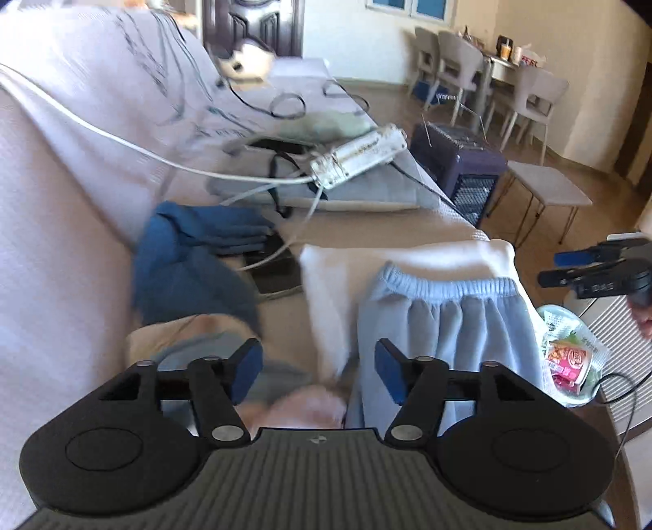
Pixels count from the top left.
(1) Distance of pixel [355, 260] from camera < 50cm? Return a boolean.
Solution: True
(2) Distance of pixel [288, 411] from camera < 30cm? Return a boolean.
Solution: True
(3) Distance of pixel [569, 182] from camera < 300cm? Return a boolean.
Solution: True
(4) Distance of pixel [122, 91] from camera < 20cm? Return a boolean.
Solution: False
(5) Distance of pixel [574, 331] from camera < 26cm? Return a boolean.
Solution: False
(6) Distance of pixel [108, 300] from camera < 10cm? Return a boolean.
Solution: False
